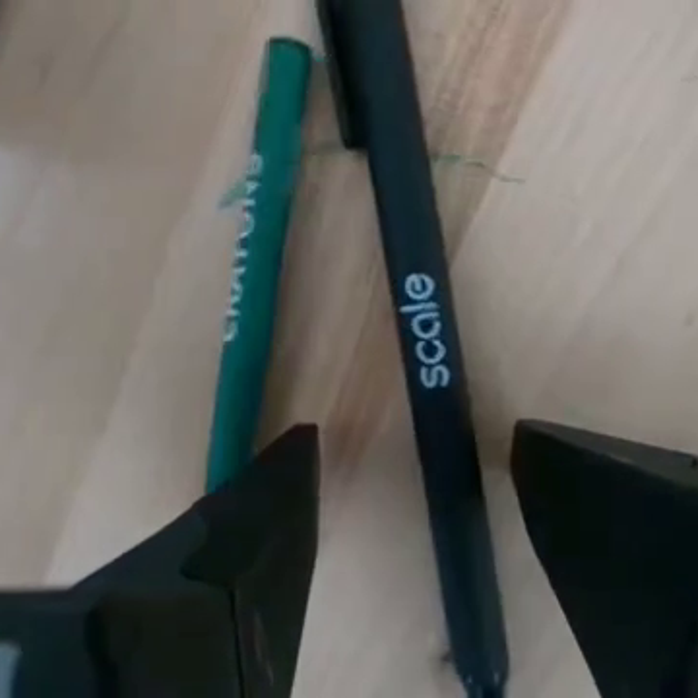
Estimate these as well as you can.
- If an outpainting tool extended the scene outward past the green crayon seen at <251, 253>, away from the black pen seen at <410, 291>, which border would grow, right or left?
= left
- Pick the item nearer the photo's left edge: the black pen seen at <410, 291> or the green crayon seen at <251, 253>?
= the green crayon
